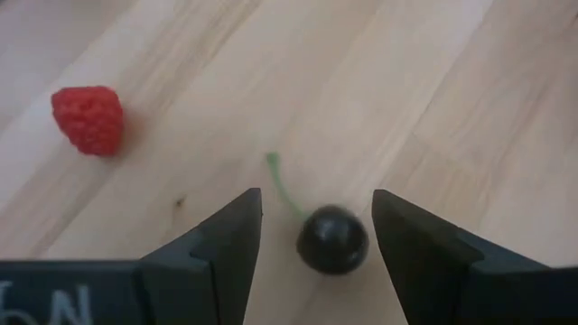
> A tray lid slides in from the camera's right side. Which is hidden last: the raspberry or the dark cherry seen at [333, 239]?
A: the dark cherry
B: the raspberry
B
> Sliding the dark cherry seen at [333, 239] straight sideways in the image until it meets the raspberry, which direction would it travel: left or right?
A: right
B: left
B
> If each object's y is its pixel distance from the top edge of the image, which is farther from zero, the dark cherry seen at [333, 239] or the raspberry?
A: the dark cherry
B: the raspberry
A
